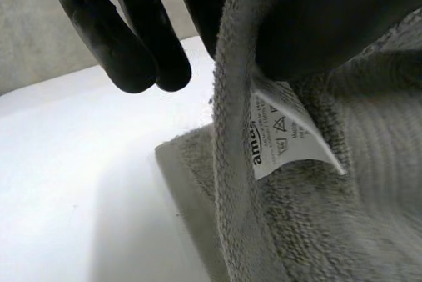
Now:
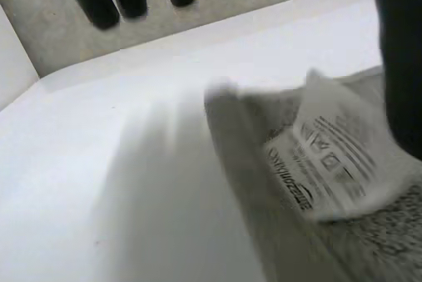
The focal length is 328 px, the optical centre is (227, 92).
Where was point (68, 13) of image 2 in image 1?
[16, 42]
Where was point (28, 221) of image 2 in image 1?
[19, 202]
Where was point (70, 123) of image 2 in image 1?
[33, 138]
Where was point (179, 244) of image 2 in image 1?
[124, 200]
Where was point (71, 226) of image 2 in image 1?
[52, 200]
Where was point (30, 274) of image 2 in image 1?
[31, 227]
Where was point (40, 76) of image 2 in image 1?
out of view
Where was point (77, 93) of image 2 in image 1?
[33, 113]
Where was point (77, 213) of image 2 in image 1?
[55, 193]
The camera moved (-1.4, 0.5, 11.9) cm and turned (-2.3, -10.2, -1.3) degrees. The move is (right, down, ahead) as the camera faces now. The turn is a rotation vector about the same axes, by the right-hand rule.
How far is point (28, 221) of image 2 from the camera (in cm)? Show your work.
In image 1: (19, 202)
Lens distortion: small
With the camera's turn undone = (19, 202) rotated by (2.3, 10.2, 1.3) degrees = (93, 175)
Disparity in x = 93 - 28 = 65 px
Pixels from centre = 93 - 227 = -134 px
Depth = (focal length · move right - pixels from centre · move ahead) / disparity = (328 · (-1.4) - (-134) · 11.9) / 65 = (-459.2 - (-1594.6)) / 65 = 1135.4 / 65 = 17.5 cm
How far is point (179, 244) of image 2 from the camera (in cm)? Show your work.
In image 1: (124, 200)
Lens distortion: small
With the camera's turn undone = (124, 200) rotated by (2.3, 10.2, 1.3) degrees = (184, 180)
Disparity in y = 180 - 244 = -64 px
Pixels from centre = 180 - 92 = 88 px
Depth = (focal length · move down - pixels from centre · move ahead) / disparity = (328 · 0.5 - 88 · 11.9) / (-64) = (164 - 1047.2) / (-64) = -883.2 / (-64) = 13.8 cm
